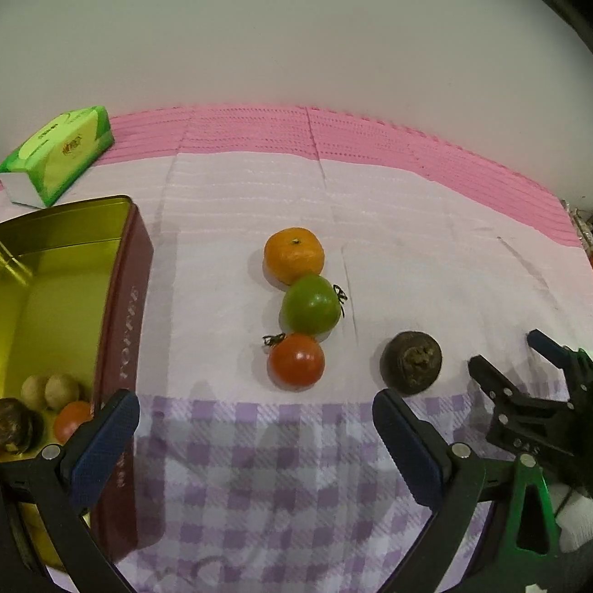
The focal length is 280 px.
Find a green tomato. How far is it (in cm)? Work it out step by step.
Location: (312, 303)
Edge pixels: (287, 291), (337, 322)
Span in pixels = sqrt((337 - 287)^2 + (322 - 291)^2) = 59 px
Physical span: about 3.5 cm
Distance from the camera = focal length * physical span / span in pixels = 280 * 3.5 / 59 = 16.6 cm
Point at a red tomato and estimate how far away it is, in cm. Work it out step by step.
Location: (297, 357)
Edge pixels: (267, 364), (324, 356)
Span in pixels = sqrt((324 - 267)^2 + (364 - 356)^2) = 58 px
Physical span: about 3.2 cm
Distance from the camera = focal length * physical span / span in pixels = 280 * 3.2 / 58 = 15.4 cm
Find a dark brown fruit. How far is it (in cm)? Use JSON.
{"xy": [411, 359], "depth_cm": 15.1}
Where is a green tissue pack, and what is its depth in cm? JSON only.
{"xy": [51, 159], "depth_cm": 20.9}
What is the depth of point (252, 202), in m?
0.235
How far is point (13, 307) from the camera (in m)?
0.180
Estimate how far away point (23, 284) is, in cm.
19.0
